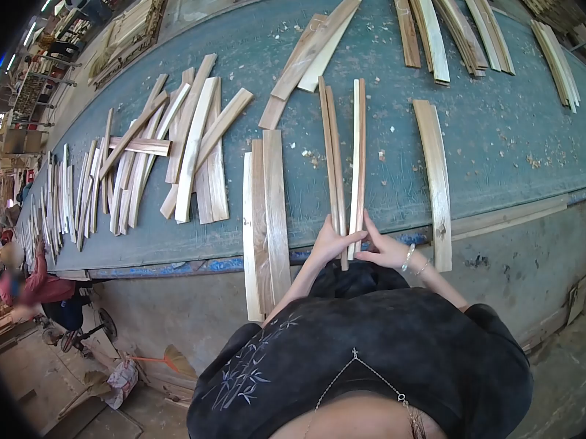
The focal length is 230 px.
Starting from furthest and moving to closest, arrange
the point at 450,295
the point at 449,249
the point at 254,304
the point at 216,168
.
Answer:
the point at 216,168
the point at 254,304
the point at 449,249
the point at 450,295

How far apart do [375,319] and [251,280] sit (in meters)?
0.358

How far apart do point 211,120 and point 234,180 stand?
0.604 ft

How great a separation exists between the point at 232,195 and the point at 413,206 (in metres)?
0.453

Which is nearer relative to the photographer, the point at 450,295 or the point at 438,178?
the point at 450,295

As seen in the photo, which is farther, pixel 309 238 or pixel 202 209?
pixel 202 209

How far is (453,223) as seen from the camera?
460 mm

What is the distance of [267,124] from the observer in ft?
1.725

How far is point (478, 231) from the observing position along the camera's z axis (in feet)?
1.505

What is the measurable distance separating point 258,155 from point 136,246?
1.770ft

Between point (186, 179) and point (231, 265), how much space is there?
0.882ft

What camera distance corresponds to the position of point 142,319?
1.744m

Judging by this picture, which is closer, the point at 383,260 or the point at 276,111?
the point at 383,260

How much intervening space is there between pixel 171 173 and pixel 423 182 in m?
0.666

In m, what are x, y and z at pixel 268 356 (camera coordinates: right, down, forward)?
(-0.028, 0.139, 0.198)

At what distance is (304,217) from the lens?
0.531 m

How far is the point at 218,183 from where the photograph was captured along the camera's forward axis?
1.843 ft

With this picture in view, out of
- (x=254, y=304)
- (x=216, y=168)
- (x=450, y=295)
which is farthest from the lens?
(x=216, y=168)

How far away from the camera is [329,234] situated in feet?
1.370

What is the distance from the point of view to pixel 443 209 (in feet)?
1.369

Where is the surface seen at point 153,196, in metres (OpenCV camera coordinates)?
(-0.454, -0.075, 0.628)

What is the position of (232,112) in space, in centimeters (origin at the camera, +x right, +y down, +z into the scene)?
(-16.2, -27.7, 52.5)

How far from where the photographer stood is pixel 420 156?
0.477 metres
